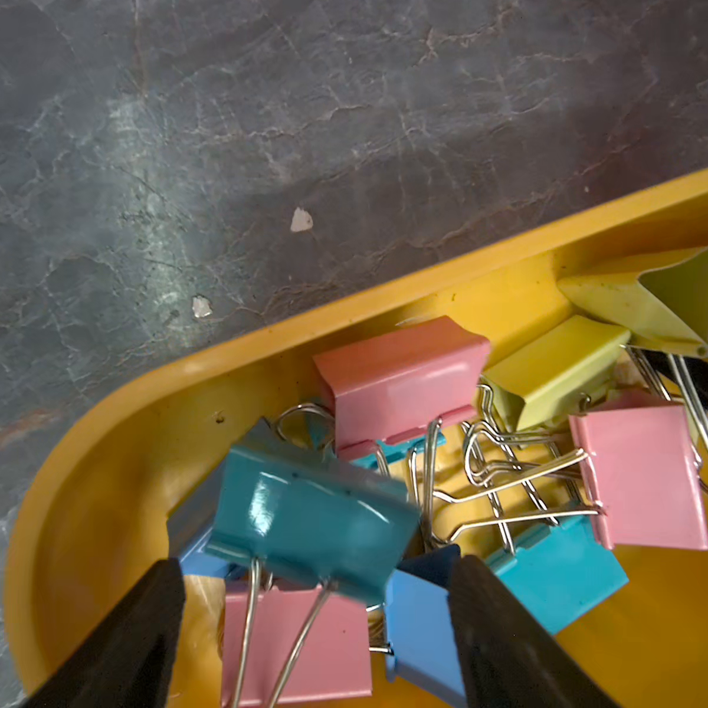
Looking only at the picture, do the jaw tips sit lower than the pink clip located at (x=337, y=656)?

No

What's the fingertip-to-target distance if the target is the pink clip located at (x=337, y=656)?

Approx. 53 mm

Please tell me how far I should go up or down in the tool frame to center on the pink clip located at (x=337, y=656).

Down by 52 mm

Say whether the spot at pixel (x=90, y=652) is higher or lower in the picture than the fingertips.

Lower

